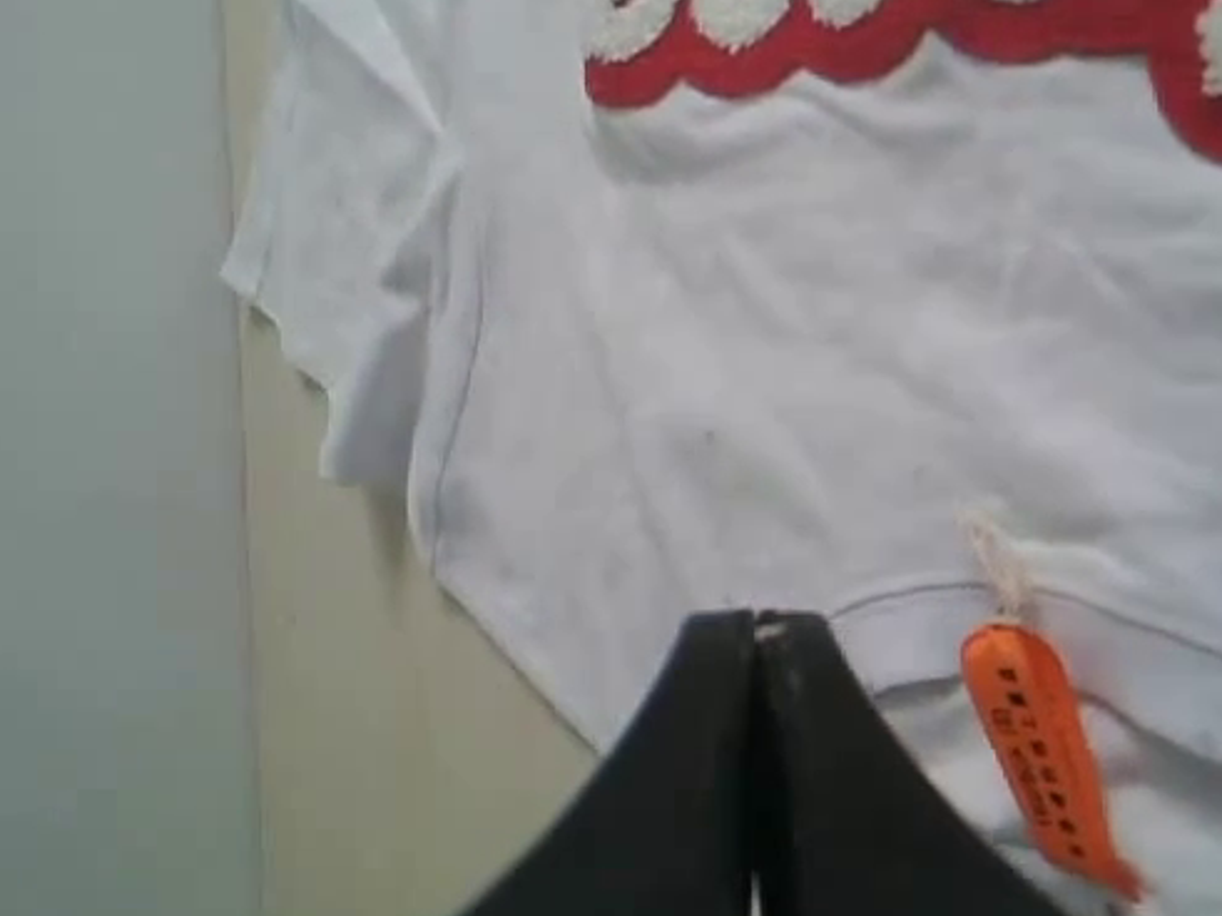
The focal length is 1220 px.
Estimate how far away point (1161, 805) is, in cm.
21.7
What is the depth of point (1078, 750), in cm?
21.8
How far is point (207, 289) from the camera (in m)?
0.517
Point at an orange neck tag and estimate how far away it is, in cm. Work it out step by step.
Pixel: (1046, 755)
Edges: (989, 739), (1078, 700)
Span in the image = sqrt((1078 - 989)**2 + (739 - 700)**2) = 97 px
Physical span ~ 1.7 cm
Depth = focal length * physical span / span in the image = 1220 * 1.7 / 97 = 21.4 cm
